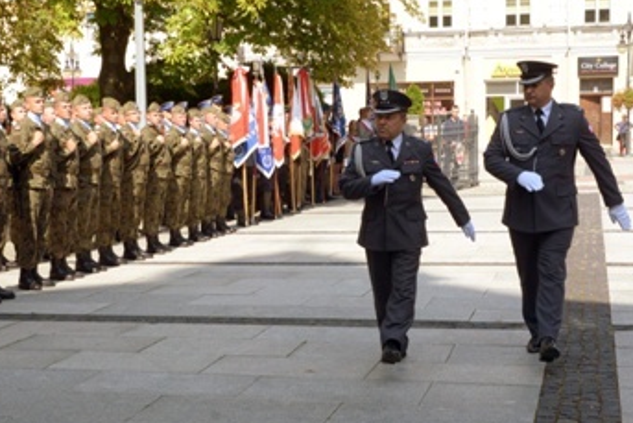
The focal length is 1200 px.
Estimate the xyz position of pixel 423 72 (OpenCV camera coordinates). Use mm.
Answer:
(4498, -5836, 51351)

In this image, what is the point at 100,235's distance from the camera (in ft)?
46.3

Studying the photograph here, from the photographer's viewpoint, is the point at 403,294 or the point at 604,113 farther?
the point at 604,113

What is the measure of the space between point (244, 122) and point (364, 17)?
644 cm

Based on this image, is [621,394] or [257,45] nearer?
[621,394]

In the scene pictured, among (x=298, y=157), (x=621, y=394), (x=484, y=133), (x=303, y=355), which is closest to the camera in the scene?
(x=621, y=394)

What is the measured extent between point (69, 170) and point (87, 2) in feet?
39.8

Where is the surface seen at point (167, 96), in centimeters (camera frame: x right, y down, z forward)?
(-324, -248, 2604)

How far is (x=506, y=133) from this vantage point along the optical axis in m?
8.26

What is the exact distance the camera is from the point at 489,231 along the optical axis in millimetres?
17451

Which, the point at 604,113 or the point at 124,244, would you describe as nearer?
the point at 124,244

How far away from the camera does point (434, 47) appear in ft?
168

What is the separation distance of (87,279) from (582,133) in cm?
666

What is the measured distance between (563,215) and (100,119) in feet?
25.5

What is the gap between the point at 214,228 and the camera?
18.5 m

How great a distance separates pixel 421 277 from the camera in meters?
12.4

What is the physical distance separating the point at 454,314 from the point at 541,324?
2150 mm

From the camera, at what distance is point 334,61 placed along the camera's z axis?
83.1 feet

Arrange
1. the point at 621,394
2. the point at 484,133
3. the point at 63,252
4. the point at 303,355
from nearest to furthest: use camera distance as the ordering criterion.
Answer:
the point at 621,394 < the point at 303,355 < the point at 63,252 < the point at 484,133

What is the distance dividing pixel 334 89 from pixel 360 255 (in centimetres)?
1388

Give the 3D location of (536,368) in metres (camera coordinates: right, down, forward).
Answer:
(1.41, 1.01, 7.84)

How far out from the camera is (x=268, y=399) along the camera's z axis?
7021 millimetres

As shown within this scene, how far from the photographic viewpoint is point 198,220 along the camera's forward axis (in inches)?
687
